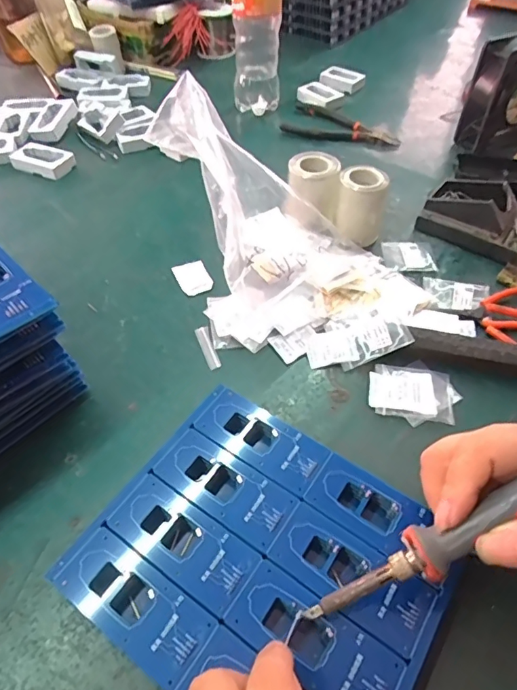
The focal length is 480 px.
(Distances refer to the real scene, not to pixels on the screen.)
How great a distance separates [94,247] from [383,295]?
287 mm

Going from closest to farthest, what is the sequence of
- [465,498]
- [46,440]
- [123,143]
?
1. [465,498]
2. [46,440]
3. [123,143]

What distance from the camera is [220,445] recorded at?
1.075ft

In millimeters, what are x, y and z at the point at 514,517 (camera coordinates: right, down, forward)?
(123, 83, 231)

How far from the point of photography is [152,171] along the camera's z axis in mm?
572

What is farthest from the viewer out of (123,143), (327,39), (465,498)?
(327,39)

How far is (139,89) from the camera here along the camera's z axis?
71.6cm

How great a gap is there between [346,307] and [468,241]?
16.7 centimetres

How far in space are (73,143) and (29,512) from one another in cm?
48.9

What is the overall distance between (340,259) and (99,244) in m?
0.241

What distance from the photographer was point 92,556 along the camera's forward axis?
0.919 feet

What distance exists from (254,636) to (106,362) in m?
0.229

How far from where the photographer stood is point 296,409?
1.204ft

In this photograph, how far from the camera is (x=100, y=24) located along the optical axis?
71.3 centimetres

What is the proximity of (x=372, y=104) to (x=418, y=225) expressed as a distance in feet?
1.033

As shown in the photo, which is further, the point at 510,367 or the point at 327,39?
the point at 327,39

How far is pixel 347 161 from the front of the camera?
610 millimetres

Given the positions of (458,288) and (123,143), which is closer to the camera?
(458,288)

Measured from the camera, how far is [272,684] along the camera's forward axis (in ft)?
0.655

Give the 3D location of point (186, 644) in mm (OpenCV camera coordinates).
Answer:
(-38, 158, 253)

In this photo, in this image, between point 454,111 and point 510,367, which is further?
point 454,111

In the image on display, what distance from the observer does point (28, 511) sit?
12.42 inches

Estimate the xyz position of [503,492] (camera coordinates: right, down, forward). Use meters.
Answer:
(0.123, 0.074, 0.240)
